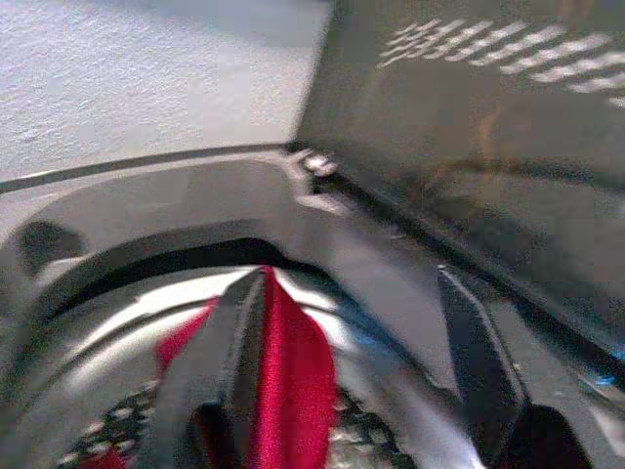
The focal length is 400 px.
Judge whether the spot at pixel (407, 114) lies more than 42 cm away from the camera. no
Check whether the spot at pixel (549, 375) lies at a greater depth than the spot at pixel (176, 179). no
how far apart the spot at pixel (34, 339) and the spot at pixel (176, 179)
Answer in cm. About 16.2 cm.
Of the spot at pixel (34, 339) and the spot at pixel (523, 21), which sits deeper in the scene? The spot at pixel (34, 339).
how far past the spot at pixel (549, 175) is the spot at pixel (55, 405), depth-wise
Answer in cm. That's about 6.7 cm.
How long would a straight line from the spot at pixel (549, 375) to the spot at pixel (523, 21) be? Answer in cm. About 24.5 cm, straight-line.
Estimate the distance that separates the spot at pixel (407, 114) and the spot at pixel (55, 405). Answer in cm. approx 36.1 cm
